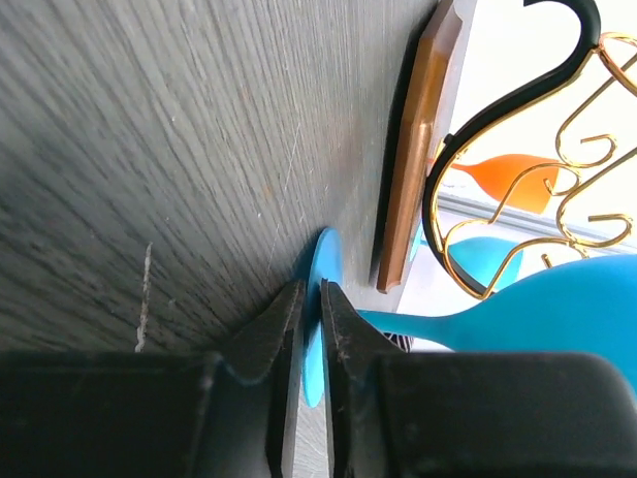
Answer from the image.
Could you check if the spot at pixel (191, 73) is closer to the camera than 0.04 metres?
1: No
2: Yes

1

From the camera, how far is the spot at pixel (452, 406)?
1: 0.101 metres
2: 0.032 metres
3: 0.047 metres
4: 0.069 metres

2

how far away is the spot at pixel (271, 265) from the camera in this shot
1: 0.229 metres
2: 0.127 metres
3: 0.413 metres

2

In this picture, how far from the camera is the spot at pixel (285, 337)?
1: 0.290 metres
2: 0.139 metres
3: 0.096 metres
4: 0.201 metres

3

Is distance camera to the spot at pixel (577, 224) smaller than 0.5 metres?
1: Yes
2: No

2

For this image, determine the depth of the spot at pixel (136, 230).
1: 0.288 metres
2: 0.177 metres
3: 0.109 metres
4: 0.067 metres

4

